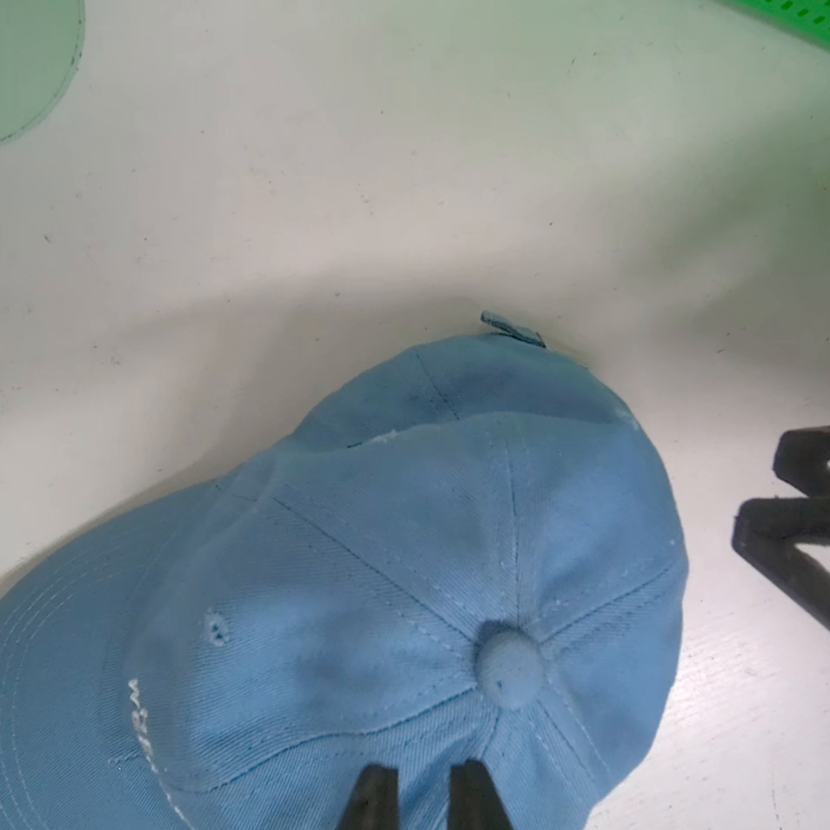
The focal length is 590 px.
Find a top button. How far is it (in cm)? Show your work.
Location: (512, 671)
Edges: (480, 643), (538, 691)
Size in pixels = √((538 - 480)² + (691 - 643)²) = 75 px
Physical size ≈ 1.7 cm
Distance from the camera = focal length · physical size / size in pixels = 590 · 1.7 / 75 = 13.4 cm
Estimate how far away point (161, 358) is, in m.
0.246
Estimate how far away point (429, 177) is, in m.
0.250
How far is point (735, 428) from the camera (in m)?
0.260
